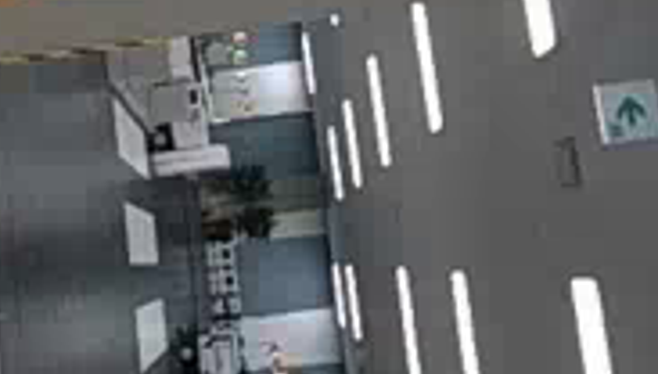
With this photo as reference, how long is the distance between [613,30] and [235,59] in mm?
5232

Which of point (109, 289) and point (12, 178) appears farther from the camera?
point (109, 289)

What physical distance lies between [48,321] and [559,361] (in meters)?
2.833

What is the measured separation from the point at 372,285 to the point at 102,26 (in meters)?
6.008

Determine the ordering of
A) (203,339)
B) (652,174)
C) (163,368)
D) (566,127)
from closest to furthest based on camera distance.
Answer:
(652,174) → (566,127) → (163,368) → (203,339)

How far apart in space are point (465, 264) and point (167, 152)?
11.171 feet

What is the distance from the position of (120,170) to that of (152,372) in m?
1.840

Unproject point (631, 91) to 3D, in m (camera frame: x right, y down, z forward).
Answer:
(1.100, -0.359, 3.192)

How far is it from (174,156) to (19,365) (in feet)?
16.554

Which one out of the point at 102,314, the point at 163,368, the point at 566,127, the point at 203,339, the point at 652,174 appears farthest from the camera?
the point at 203,339

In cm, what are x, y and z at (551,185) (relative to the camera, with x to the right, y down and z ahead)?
(115.5, -1.1, 449.8)

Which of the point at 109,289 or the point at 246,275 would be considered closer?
the point at 109,289

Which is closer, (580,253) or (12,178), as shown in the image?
(12,178)

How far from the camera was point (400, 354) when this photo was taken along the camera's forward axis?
8.319 meters

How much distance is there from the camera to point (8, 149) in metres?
3.476

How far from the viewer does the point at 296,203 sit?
912.4cm

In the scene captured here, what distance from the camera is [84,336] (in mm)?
4555

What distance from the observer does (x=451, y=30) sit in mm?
5926

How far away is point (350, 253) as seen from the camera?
27.623 feet

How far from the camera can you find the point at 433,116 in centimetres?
667.0

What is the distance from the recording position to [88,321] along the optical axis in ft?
15.321

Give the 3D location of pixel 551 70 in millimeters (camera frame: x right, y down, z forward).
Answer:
(1106, -601, 4293)

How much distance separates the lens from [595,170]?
12.989ft
